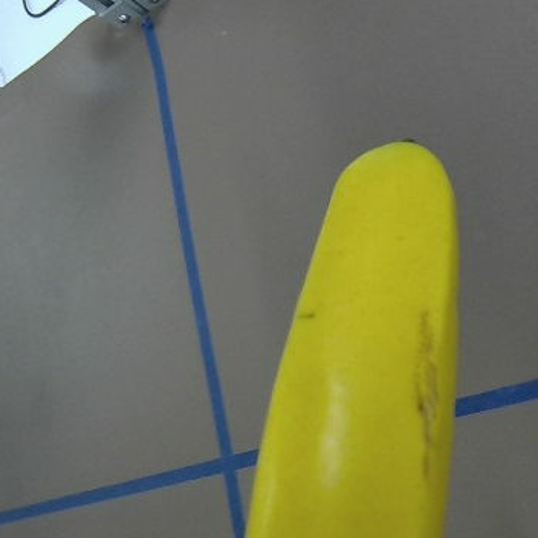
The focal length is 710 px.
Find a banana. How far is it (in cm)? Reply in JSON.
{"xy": [353, 471], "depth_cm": 13.5}
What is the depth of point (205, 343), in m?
0.497
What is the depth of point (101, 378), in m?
0.548
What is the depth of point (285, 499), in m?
0.136
